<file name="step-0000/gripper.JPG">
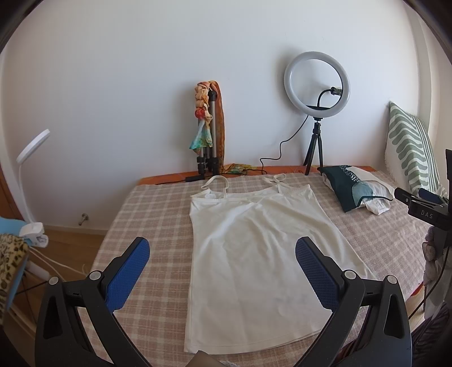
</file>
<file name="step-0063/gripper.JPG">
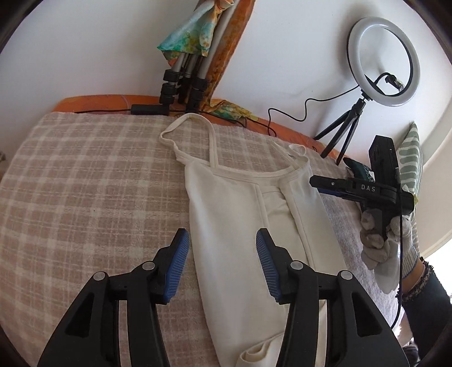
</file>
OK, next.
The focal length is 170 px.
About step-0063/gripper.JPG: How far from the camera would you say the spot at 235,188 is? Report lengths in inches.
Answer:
Roughly 8.2 inches from the viewpoint.
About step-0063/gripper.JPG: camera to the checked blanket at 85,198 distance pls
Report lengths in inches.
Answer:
Maybe 5.5 inches.
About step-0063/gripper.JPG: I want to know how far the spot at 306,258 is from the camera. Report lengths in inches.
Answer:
I'd say 7.4 inches.
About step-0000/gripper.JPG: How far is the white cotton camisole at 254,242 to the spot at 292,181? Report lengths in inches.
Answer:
The distance is about 12.2 inches.
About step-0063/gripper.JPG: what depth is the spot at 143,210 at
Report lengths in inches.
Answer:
Estimated at 6.2 inches.
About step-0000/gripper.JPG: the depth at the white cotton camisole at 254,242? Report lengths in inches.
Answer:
13.7 inches or so.
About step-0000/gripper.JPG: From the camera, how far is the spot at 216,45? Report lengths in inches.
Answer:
17.1 inches from the camera.
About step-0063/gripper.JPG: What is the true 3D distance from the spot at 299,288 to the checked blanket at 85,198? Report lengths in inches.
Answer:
Roughly 7.7 inches.
